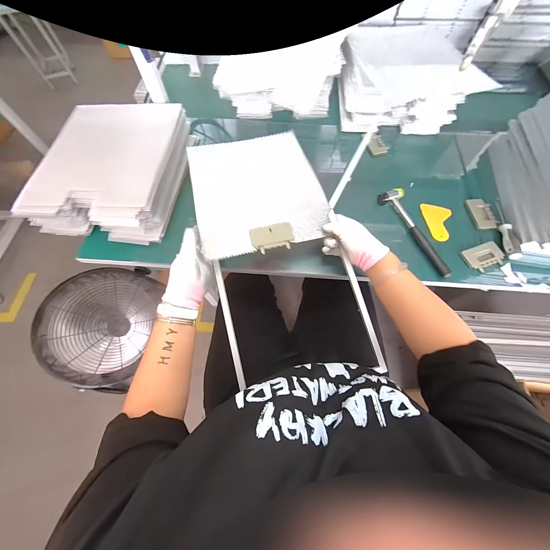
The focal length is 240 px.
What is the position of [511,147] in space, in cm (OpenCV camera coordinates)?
(58.0, -31.4, 58.5)

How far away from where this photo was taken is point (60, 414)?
1.453 m

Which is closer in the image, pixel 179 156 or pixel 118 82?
pixel 179 156

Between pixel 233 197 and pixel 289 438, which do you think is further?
pixel 233 197

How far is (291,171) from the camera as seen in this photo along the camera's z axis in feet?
1.853

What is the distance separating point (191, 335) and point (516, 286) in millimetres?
675

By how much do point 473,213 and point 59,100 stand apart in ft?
8.617

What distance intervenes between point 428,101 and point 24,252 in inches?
78.43

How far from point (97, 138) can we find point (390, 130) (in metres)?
0.816

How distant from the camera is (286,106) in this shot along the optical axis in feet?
2.326

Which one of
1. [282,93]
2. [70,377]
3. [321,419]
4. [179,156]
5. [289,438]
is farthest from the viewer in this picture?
[70,377]

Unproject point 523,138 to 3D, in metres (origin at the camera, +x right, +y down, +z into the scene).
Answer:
(0.581, -0.319, 0.558)

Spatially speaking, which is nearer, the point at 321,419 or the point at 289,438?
the point at 289,438

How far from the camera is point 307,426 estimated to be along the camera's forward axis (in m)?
0.272

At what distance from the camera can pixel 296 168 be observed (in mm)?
567

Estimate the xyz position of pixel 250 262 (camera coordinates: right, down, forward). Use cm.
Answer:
(-5.8, -2.9, 56.7)

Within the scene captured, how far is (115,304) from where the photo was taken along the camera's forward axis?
3.064 ft

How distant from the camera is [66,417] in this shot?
4.831ft

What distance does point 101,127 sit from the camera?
1.996ft

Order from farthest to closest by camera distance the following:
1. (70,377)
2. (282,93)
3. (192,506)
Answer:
1. (70,377)
2. (282,93)
3. (192,506)

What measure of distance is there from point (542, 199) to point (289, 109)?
653mm

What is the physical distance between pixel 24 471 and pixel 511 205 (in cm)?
243.2

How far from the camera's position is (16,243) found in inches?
51.32
